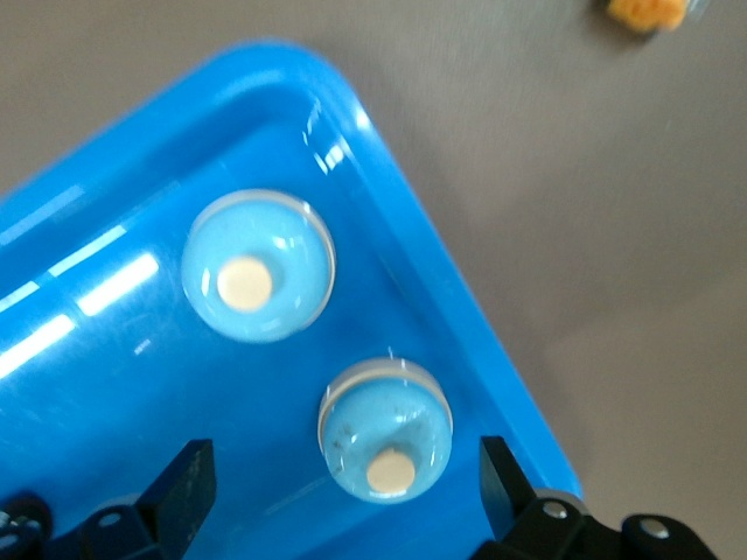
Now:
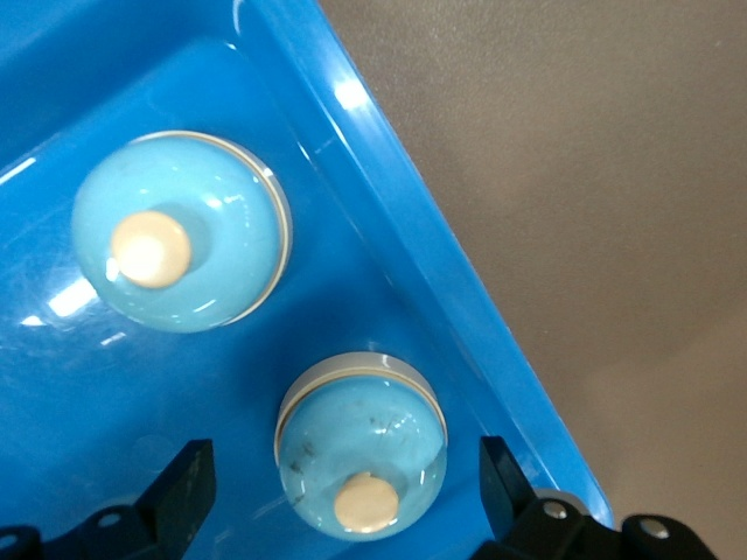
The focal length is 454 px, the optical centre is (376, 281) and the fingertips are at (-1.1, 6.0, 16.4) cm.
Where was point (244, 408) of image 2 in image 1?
[296, 400]
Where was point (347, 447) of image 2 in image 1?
[376, 430]
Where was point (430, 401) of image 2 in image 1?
[439, 397]
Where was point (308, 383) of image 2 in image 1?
[346, 380]
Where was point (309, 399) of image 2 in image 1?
[347, 393]
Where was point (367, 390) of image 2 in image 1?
[391, 387]
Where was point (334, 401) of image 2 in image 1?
[366, 395]
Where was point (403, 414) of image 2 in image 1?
[418, 406]
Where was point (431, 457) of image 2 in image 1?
[439, 440]
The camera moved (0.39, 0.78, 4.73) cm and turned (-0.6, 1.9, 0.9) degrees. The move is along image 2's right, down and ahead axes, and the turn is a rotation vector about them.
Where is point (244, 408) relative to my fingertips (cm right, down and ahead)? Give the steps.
In image 1: (296, 400)
Lens distortion: small
With the camera's turn undone = (296, 400) rotated by (0.6, -1.9, -0.9) degrees = (282, 397)
Disparity in x = 282 − 244 = 38 px
Pixels from centre = 282 − 376 = -94 px
Depth = (focal length × move right − pixels from centre × move ahead) ÷ disparity = (454 × 0.39 − (-94) × 4.73) ÷ 38 = (177.06 − (-444.62)) ÷ 38 = 621.68 ÷ 38 = 16.4 cm
Right of the camera = (x − centre x) × depth ÷ focal length = (244 − 376) × 16.4 ÷ 454 = -4.8 cm
Down from the camera = (y − centre y) × depth ÷ focal length = (408 − 281) × 16.4 ÷ 454 = 4.6 cm
Offset = (right, down, depth) − fingertips = (-4.8, 4.6, 16.4) − (-1.1, 6.0, 16.4) = (-3.7, -1.4, 0.0) cm
Between the fingers? maybe
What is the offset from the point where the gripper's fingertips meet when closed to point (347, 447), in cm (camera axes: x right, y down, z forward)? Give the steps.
In image 1: (376, 430)
Lens distortion: small
With the camera's turn undone = (376, 430) rotated by (0.6, -1.9, -0.9) degrees = (363, 425)
Disparity in y = 425 − 447 = -22 px
Pixels from centre = 425 − 281 = 144 px
Depth = (focal length × move down − pixels from centre × move ahead) ÷ disparity = (454 × 0.78 − 144 × 4.73) ÷ (-22) = (354.12 − 681.12) ÷ (-22) = -327 ÷ (-22) = 14.9 cm
Right of the camera = (x − centre x) × depth ÷ focal length = (347 − 376) × 14.9 ÷ 454 = -1.0 cm
Down from the camera = (y − centre y) × depth ÷ focal length = (447 − 281) × 14.9 ÷ 454 = 5.4 cm
Offset = (right, down, depth) − fingertips = (-1.0, 5.4, 14.9) − (-1.1, 6.0, 16.4) = (0.1, -0.6, -1.5) cm
Between the fingers? yes
